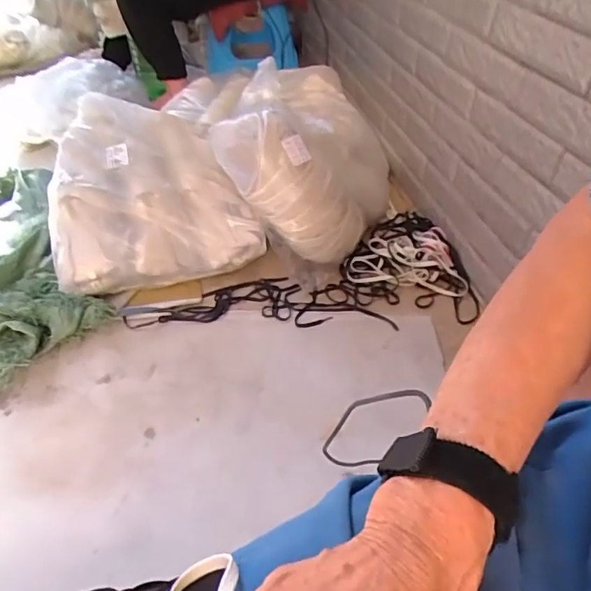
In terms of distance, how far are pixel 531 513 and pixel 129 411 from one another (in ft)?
2.167

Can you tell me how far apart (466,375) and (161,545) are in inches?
21.82

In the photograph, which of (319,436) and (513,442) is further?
(319,436)

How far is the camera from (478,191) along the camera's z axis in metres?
0.882

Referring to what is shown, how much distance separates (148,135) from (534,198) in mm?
752

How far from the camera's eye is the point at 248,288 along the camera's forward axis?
1029 millimetres

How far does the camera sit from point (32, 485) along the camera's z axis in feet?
2.365

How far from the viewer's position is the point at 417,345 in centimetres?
89.5

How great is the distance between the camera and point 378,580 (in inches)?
7.65

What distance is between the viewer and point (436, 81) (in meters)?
1.001

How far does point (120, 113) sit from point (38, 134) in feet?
1.529

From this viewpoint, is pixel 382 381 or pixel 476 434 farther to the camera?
pixel 382 381

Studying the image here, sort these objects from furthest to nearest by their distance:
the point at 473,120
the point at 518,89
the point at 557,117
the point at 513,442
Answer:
the point at 473,120 > the point at 518,89 > the point at 557,117 > the point at 513,442

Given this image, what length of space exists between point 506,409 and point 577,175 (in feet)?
1.857

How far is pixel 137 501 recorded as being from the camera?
692 millimetres

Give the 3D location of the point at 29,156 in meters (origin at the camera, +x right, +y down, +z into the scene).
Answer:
(-0.806, -0.421, 1.498)

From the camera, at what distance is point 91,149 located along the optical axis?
104.0 centimetres

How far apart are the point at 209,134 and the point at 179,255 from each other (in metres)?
0.299

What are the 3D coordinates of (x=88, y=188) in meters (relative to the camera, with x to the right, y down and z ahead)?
(-0.412, -0.213, 0.982)

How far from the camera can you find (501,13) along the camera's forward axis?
780 millimetres

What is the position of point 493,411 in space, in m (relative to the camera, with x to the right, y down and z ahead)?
(0.093, 0.054, 0.231)

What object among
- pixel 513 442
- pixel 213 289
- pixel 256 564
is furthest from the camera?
pixel 213 289
